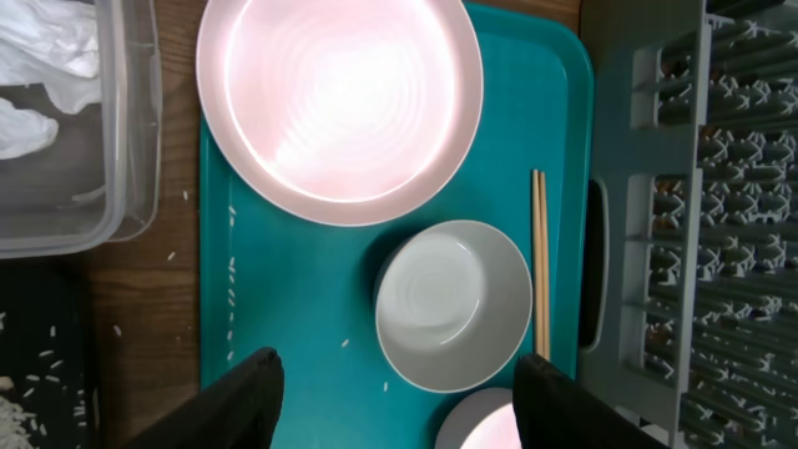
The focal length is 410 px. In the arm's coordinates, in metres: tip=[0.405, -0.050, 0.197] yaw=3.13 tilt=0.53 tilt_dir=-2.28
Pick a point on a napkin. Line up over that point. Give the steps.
Napkin: pixel (44, 62)
Going straight down, the gripper lands at: (298, 256)
Error right in the image ≈ -0.129 m
Error up in the image ≈ 0.109 m
Image right, in the arm's axes = (cos(yaw), sin(yaw)) = (cos(3.13), sin(3.13)) = (-1.000, 0.012)
Image up, in the arm's axes = (-sin(yaw), cos(yaw)) = (-0.012, -1.000)
Move = error right · image right + error up · image up = -0.129 · (-1.000, 0.012) + 0.109 · (-0.012, -1.000) = (0.128, -0.111) m
New position = tip + move = (0.405, -0.050) + (0.128, -0.111) = (0.533, -0.161) m
Distance to move = √(0.128² + (-0.111)²) = 0.169 m
Lined up before the move (within 0.02 m)? 0.169 ≥ 0.02, so no
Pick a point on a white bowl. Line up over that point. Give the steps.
White bowl: pixel (451, 306)
Going straight down, the gripper lands at: (298, 256)
Error right in the image ≈ 0.118 m
Error up in the image ≈ -0.044 m
Image right, in the arm's axes = (cos(yaw), sin(yaw)) = (cos(3.13), sin(3.13)) = (-1.000, 0.012)
Image up, in the arm's axes = (-sin(yaw), cos(yaw)) = (-0.012, -1.000)
Move = error right · image right + error up · image up = 0.118 · (-1.000, 0.012) + (-0.044) · (-0.012, -1.000) = (-0.117, 0.045) m
New position = tip + move = (0.405, -0.050) + (-0.117, 0.045) = (0.288, -0.005) m
Distance to move = √((-0.117)² + 0.045²) = 0.125 m
Lined up before the move (within 0.02 m)? 0.125 ≥ 0.02, so no
